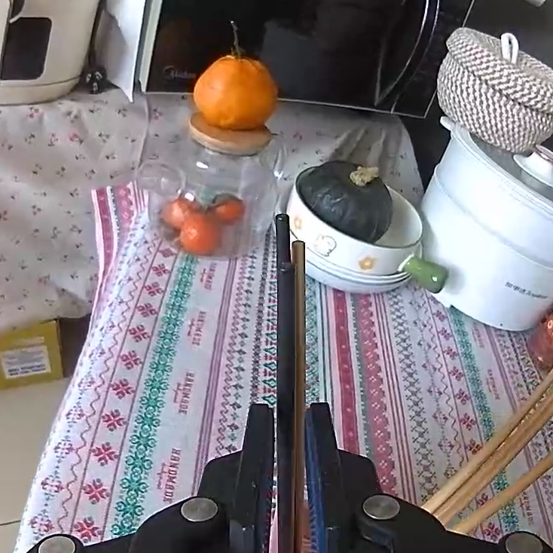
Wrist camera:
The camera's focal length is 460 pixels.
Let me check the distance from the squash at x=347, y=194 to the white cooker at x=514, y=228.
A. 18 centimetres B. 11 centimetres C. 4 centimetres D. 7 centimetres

A.

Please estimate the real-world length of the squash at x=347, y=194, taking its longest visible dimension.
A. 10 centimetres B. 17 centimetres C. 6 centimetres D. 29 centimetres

A.

